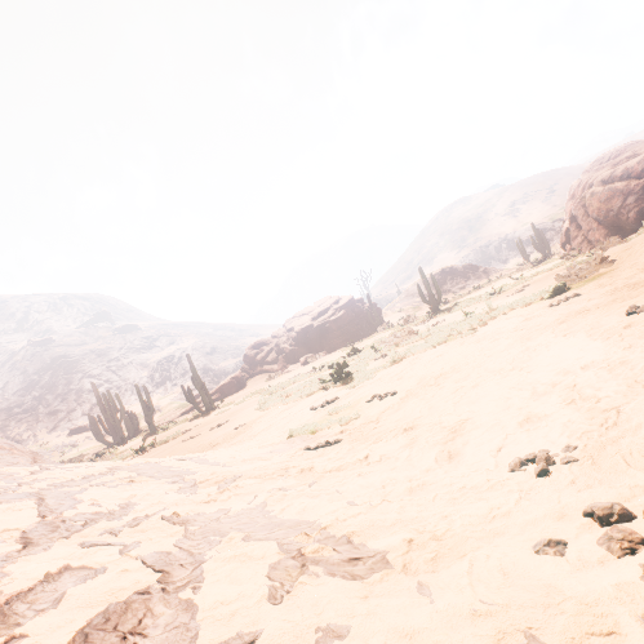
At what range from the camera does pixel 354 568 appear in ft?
5.34

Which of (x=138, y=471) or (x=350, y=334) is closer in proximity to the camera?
(x=138, y=471)

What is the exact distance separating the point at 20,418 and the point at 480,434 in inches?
2893

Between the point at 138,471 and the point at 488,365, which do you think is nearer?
the point at 138,471

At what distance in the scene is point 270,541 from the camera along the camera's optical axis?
200 centimetres

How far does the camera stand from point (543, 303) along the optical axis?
10388 millimetres

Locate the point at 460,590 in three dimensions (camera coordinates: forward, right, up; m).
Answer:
(1.38, 0.46, -0.89)

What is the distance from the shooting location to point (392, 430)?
4.96 meters

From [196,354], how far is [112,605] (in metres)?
71.6

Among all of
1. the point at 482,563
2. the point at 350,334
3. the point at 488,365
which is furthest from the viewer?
the point at 350,334

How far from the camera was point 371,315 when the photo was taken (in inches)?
1456

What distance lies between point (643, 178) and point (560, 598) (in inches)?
929

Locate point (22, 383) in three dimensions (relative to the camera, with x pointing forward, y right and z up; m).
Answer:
(66.45, -49.02, -10.23)

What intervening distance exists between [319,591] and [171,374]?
2696 inches

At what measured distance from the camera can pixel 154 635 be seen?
3.92 feet

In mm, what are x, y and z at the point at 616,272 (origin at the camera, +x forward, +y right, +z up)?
(9792, 6853, 1131)

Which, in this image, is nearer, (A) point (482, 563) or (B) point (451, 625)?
(B) point (451, 625)

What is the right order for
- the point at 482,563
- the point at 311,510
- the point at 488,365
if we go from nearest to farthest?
the point at 482,563, the point at 311,510, the point at 488,365

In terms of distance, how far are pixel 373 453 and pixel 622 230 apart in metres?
22.8

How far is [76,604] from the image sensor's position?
1390 millimetres

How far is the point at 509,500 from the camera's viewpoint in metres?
2.25

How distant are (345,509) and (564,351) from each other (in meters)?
4.24

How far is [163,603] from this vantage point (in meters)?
1.38
